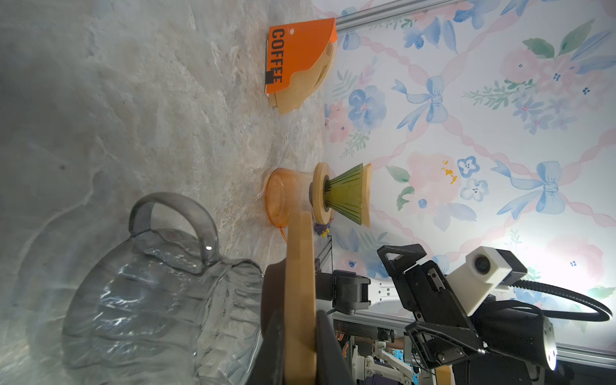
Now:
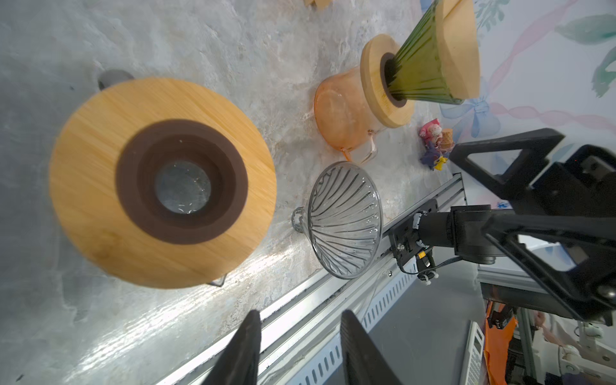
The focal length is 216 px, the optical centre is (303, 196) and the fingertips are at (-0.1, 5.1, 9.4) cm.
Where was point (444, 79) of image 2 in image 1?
[361, 209]
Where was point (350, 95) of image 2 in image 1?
[291, 190]
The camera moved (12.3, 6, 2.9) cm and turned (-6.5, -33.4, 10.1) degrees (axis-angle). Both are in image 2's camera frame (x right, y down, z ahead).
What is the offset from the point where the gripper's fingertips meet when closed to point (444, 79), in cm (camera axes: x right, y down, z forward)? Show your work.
Match in image 1: (361, 209)
Lens distortion: small
With the camera's turn undone = (361, 209) rotated by (6.5, 33.4, -10.1) degrees = (546, 154)
Disparity in x = 546 − 444 = 102 px
Pixels from centre = 546 − 303 = 243 px
Depth = (focal length × move right − pixels from centre × move ahead) ÷ disparity = (216 × 12.3 − 243 × 2.9) ÷ 102 = (2656.8 − 704.7) ÷ 102 = 1952.1 ÷ 102 = 19.1 cm
Right of the camera ≈ 12.5 cm
Down from the camera ≈ -9.7 cm
Offset = (right, down, depth) − fingertips = (12.5, -9.7, 19.1) − (-0.1, 5.1, 9.4) = (12.6, -14.8, 9.7) cm
Between the fingers? no
